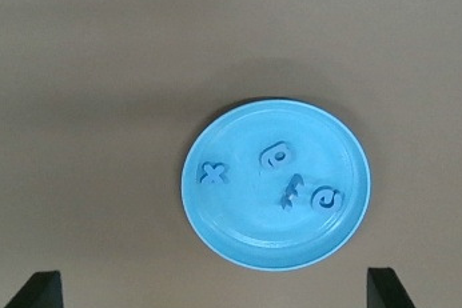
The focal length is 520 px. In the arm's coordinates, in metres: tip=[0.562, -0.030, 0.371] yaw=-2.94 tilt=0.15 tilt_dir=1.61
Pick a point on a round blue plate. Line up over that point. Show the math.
Round blue plate: pixel (277, 174)
Going straight down, the gripper lands at: (242, 52)
Offset right in the image: about 0.035 m
Offset up in the image: about -0.134 m
Image right, in the arm's axes = (cos(yaw), sin(yaw)) = (cos(-2.94), sin(-2.94)) = (-0.980, -0.200)
Image up, in the arm's axes = (-sin(yaw), cos(yaw)) = (0.200, -0.980)
Move = offset right * image right + offset up * image up = 0.035 * (-0.980, -0.200) + (-0.134) * (0.200, -0.980) = (-0.061, 0.124) m
New position = tip + move = (0.562, -0.030) + (-0.061, 0.124) = (0.501, 0.094) m
Length of the move = sqrt((-0.061)^2 + 0.124^2) = 0.138 m
Already lined up (within 0.02 m)? 0.138 >= 0.02, so no
